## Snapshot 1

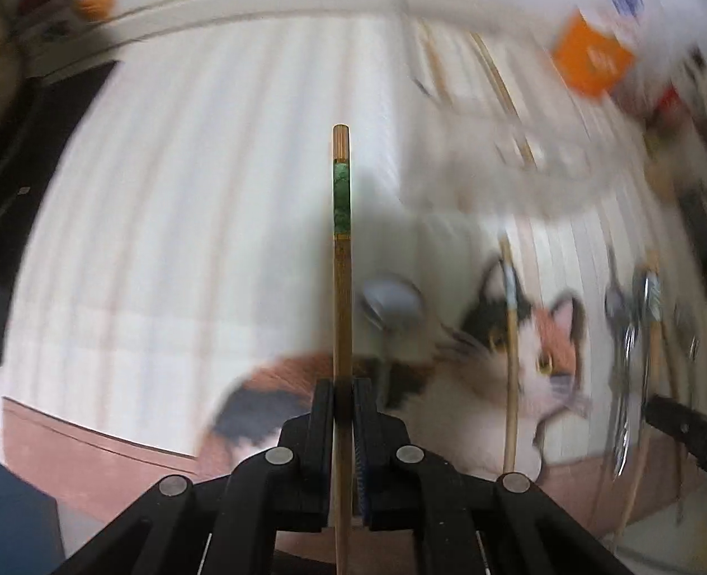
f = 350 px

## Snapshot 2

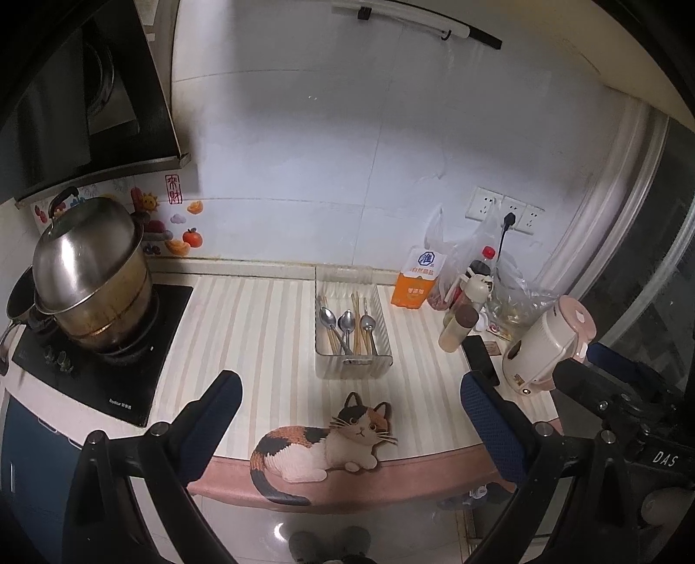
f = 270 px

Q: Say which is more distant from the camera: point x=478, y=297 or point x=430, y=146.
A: Point x=478, y=297
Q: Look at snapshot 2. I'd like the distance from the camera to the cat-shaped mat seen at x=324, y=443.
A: 17.2in
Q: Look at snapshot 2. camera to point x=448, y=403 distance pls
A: 20.7in
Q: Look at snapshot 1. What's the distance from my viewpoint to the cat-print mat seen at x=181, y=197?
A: 9.6in
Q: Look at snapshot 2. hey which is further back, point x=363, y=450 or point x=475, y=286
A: Point x=475, y=286
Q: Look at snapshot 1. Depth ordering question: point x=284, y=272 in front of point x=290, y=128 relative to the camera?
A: Yes
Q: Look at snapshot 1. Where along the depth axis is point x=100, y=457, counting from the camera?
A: 7.0in
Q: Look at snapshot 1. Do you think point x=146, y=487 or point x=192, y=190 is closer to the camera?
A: Point x=146, y=487
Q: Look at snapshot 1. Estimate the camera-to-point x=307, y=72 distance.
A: 11.6in
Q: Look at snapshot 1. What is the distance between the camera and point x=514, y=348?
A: 8.6in
